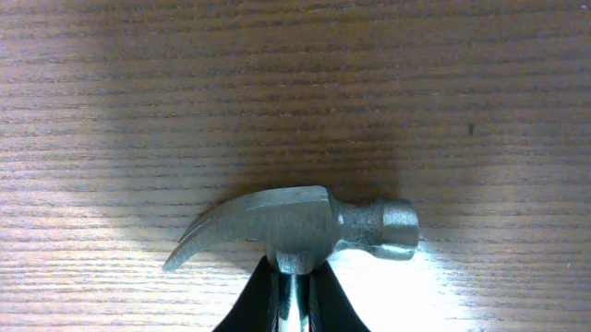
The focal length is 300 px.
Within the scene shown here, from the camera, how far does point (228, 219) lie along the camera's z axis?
8.6 centimetres

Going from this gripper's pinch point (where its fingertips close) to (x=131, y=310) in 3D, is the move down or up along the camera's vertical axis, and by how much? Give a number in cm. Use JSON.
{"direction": "down", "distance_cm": 1.9}

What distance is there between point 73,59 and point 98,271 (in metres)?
0.070

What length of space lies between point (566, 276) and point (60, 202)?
162 mm

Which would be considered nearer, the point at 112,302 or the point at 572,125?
the point at 572,125

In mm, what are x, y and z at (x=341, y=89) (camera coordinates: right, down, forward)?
(11, -20, 78)

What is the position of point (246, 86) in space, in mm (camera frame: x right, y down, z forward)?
(-13, -21, 79)

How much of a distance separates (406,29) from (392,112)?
0.020 metres

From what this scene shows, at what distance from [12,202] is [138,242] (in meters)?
0.041

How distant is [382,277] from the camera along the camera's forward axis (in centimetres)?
9.7

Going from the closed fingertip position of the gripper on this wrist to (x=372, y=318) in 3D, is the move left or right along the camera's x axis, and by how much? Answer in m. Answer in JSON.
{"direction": "right", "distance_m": 0.027}

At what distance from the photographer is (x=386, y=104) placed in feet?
0.258

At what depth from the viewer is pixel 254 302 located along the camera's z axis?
2.52 inches

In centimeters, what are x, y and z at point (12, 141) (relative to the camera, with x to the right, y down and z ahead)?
(-8.4, -0.7, 8.8)

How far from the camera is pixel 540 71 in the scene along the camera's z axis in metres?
0.074

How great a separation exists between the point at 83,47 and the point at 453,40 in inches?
3.71

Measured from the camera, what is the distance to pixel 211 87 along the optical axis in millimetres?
79

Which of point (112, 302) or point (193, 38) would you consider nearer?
point (193, 38)

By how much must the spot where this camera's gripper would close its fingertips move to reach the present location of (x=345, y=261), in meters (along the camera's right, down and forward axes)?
(0.016, -0.003, 0.001)

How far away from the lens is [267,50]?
0.076 meters

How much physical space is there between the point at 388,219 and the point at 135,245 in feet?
0.265

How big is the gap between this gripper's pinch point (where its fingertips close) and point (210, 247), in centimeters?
2.8

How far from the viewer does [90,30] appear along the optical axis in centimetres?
7.6

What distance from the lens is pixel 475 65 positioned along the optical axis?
74 millimetres
